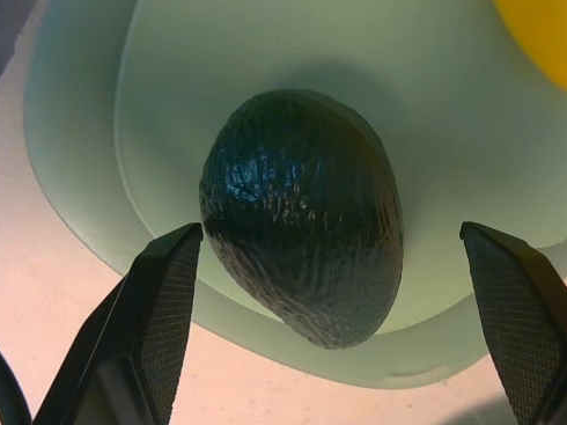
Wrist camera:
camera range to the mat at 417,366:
0.200 m.
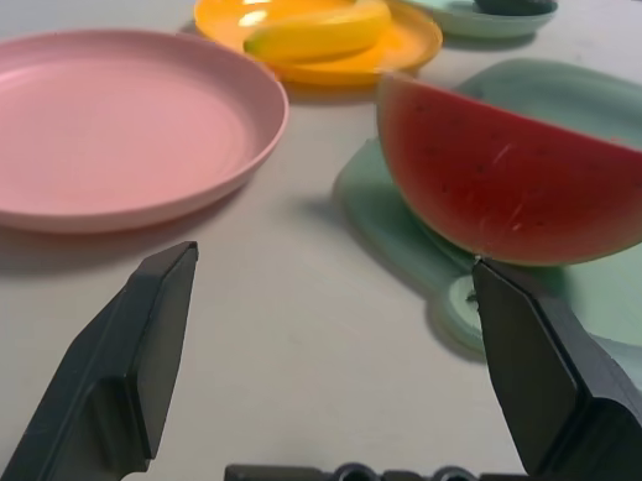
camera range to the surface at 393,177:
0.233 m.
